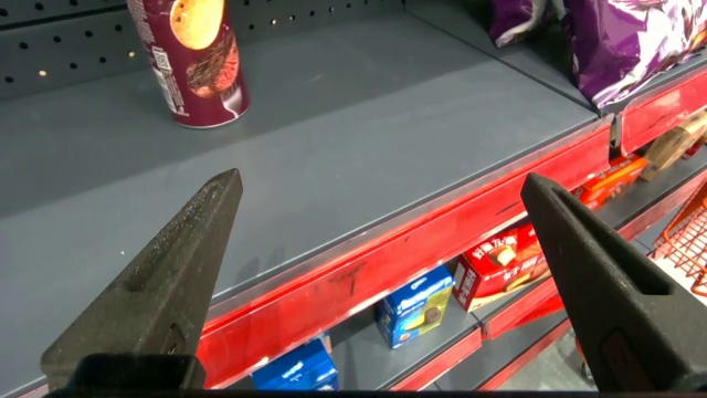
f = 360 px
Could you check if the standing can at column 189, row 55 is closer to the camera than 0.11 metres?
no
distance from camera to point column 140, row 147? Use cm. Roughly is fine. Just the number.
26
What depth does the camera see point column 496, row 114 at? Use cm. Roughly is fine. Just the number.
32
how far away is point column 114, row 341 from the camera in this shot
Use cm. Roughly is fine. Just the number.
7
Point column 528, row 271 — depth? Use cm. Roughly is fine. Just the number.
62
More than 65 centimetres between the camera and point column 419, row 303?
no
